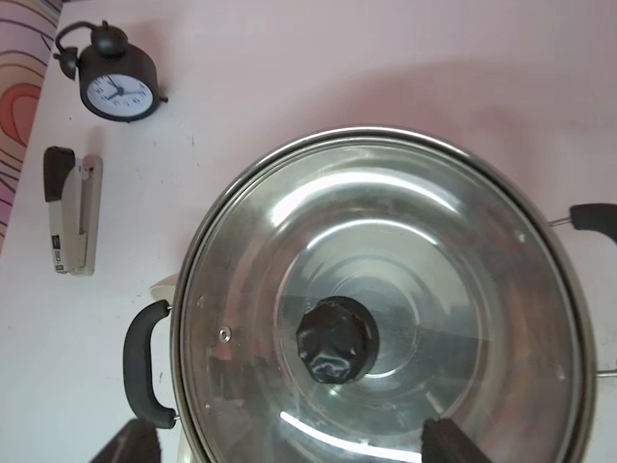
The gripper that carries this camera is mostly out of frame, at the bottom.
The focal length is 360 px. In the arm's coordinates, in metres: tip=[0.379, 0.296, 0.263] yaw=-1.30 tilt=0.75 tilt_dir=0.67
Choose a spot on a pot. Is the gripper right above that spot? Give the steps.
Pot: at (365, 277)
Where the gripper would land: (397, 358)
Gap right in the image: about -0.026 m
Gap up in the image: about 0.068 m
Image right, in the arm's axes = (cos(yaw), sin(yaw)) = (cos(-1.30), sin(-1.30)) = (0.267, -0.964)
Image up, in the arm's axes = (-sin(yaw), cos(yaw)) = (0.964, 0.267)
Move = gap right * image right + gap up * image up = -0.026 * (0.267, -0.964) + 0.068 * (0.964, 0.267) = (0.059, 0.043) m
New position = tip + move = (0.379, 0.296) + (0.059, 0.043) = (0.438, 0.339) m
Length of the move = sqrt(0.059^2 + 0.043^2) = 0.073 m
Lined up (within 0.02 m)? 0.073 >= 0.02, so no
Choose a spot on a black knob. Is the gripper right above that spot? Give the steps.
Black knob: at (337, 332)
Where the gripper would land: (397, 358)
Gap right in the image: about -0.014 m
Gap up in the image: about 0.024 m
Image right, in the arm's axes = (cos(yaw), sin(yaw)) = (cos(-1.30), sin(-1.30)) = (0.267, -0.964)
Image up, in the arm's axes = (-sin(yaw), cos(yaw)) = (0.964, 0.267)
Move = gap right * image right + gap up * image up = -0.014 * (0.267, -0.964) + 0.024 * (0.964, 0.267) = (0.019, 0.020) m
New position = tip + move = (0.379, 0.296) + (0.019, 0.020) = (0.398, 0.316) m
Length of the move = sqrt(0.019^2 + 0.020^2) = 0.028 m
Lined up (within 0.02 m)? 0.028 >= 0.02, so no
